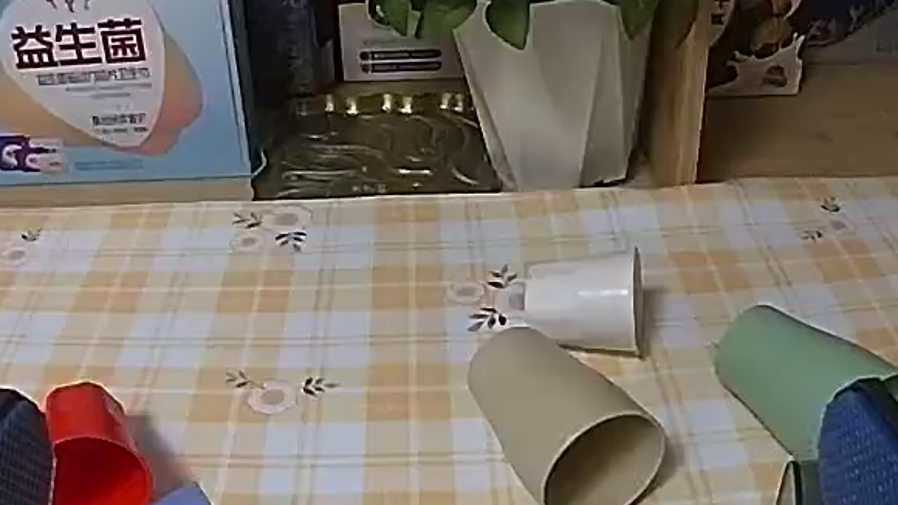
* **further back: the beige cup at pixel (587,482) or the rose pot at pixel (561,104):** The rose pot
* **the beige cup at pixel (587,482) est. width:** 63 mm
